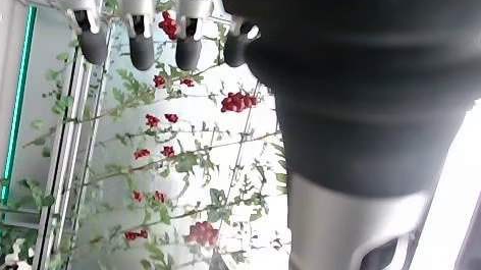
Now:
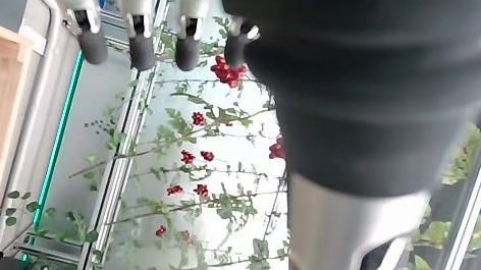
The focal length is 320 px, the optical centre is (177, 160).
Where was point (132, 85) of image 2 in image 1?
[74, 44]
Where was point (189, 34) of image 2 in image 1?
on the gripper
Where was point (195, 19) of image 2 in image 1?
on the gripper
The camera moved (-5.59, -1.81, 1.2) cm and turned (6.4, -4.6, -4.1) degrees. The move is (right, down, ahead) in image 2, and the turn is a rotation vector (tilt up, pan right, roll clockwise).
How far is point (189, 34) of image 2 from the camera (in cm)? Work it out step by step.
In image 1: it moves with the camera, so can't triangulate
Depth by eye ~ 16.9 cm
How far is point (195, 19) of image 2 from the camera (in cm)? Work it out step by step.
In image 1: it moves with the camera, so can't triangulate
Depth by eye ~ 15.8 cm
